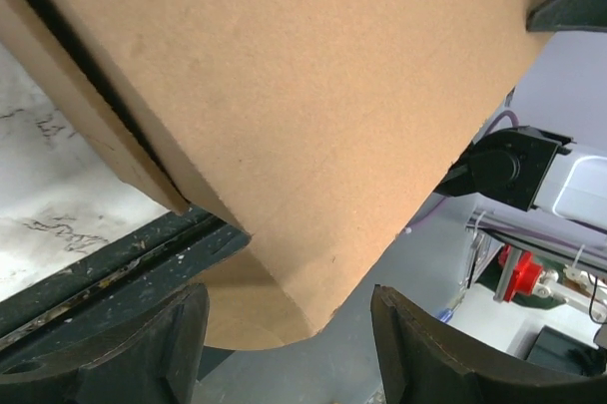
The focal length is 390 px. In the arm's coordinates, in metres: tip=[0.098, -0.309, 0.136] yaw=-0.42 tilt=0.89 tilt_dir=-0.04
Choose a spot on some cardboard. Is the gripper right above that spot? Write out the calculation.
Cardboard: at (308, 120)
Going straight down, the gripper lands at: (287, 292)
Gap right in the picture ≈ 0.021 m
Gap up in the picture ≈ 0.060 m
Picture right, in the arm's axes = (cos(yaw), sin(yaw)) = (cos(-0.42), sin(-0.42)) = (0.913, -0.408)
Picture up, in the arm's axes = (-sin(yaw), cos(yaw)) = (0.408, 0.913)
Move = gap right * picture right + gap up * picture up = 0.021 * (0.913, -0.408) + 0.060 * (0.408, 0.913) = (0.044, 0.046) m
New position = tip + move = (0.098, -0.309) + (0.044, 0.046) = (0.142, -0.263) m
Length of the move = sqrt(0.044^2 + 0.046^2) = 0.064 m
Lined up (within 0.02 m)? 0.064 >= 0.02, so no
